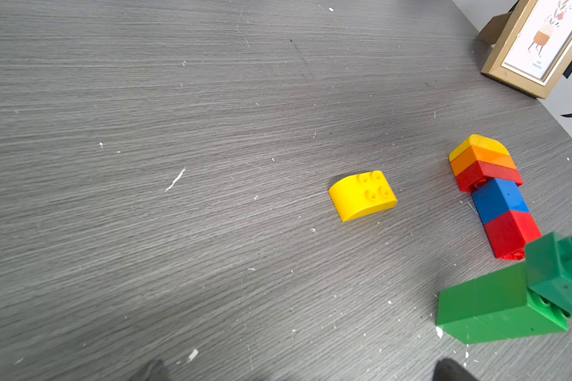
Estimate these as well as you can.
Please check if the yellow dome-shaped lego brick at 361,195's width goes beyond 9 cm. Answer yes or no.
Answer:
No
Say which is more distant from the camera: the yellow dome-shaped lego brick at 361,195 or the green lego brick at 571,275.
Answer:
The yellow dome-shaped lego brick
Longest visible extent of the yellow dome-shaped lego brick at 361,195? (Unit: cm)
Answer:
5 cm
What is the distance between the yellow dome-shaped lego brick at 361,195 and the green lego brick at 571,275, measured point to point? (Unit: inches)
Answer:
5 in
